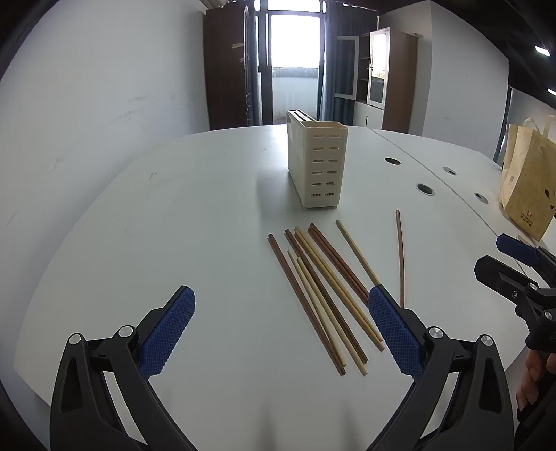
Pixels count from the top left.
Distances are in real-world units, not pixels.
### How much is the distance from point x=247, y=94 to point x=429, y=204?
233.3 centimetres.

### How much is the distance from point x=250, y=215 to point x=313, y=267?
14.1 centimetres.

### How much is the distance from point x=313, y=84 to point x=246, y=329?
345.5 centimetres.

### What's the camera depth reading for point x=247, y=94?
204.7 centimetres.

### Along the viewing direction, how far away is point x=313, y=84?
270.7 centimetres.

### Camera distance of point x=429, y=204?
37.2 centimetres.

